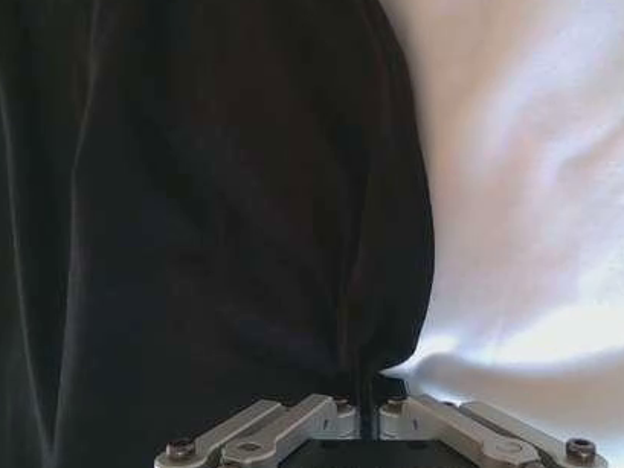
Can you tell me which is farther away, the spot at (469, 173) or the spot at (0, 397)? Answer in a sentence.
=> The spot at (0, 397) is more distant.
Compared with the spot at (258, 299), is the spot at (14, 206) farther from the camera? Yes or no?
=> yes
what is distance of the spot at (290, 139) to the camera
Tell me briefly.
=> Roughly 22.8 cm.
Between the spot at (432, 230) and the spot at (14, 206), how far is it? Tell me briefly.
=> About 26.2 cm, straight-line.
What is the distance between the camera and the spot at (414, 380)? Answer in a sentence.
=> I'd say 19.6 cm.
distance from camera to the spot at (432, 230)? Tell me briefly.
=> 19.4 cm.
